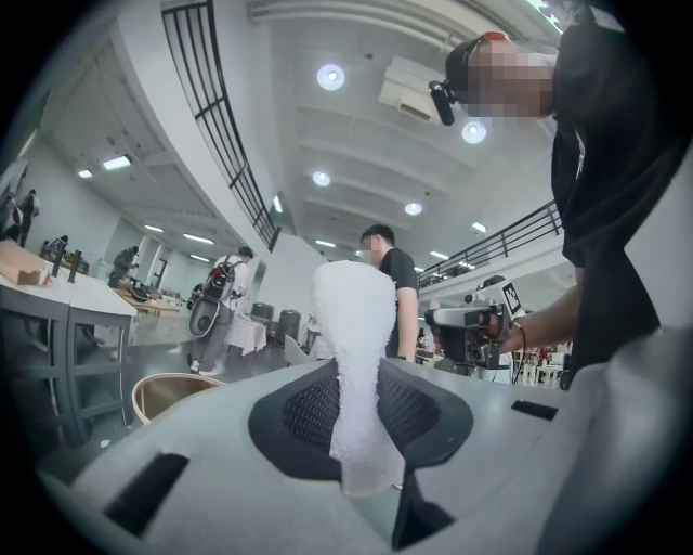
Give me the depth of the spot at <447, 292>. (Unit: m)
4.590m
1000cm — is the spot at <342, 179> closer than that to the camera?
Yes
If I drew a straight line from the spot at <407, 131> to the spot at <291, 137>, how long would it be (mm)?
3707mm
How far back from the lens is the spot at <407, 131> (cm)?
366.6cm
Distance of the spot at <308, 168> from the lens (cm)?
572.9cm
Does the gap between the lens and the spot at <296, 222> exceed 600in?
No
